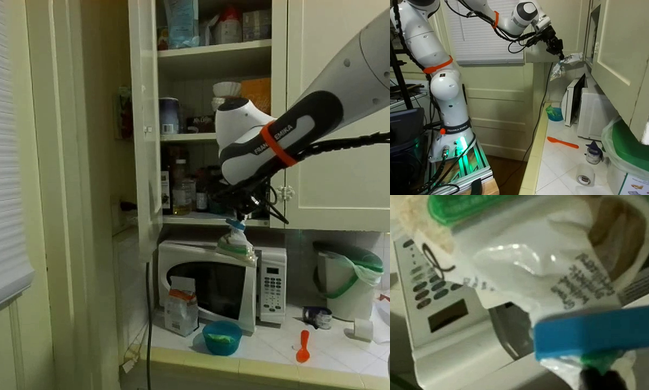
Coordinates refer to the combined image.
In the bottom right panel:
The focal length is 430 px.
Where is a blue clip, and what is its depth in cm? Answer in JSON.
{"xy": [605, 330], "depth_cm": 15.3}
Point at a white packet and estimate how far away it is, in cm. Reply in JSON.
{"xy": [517, 262], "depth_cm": 15.1}
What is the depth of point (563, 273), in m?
0.15
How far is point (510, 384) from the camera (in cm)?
39.1
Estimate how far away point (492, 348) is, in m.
0.35
